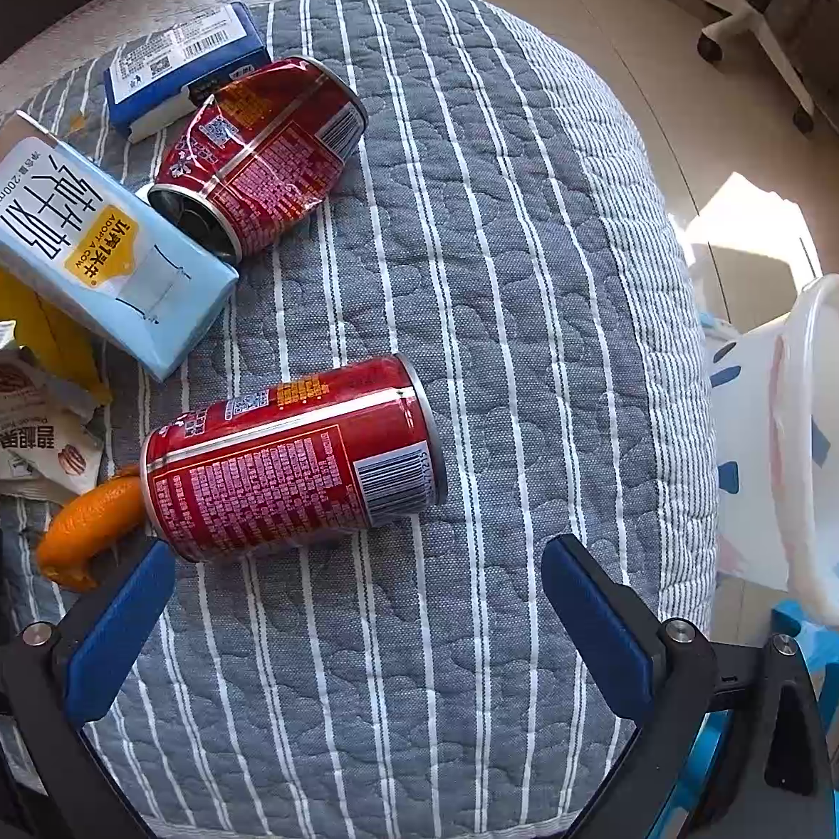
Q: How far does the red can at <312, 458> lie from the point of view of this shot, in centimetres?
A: 11.6cm
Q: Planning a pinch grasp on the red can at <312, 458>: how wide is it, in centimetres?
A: 4.7cm
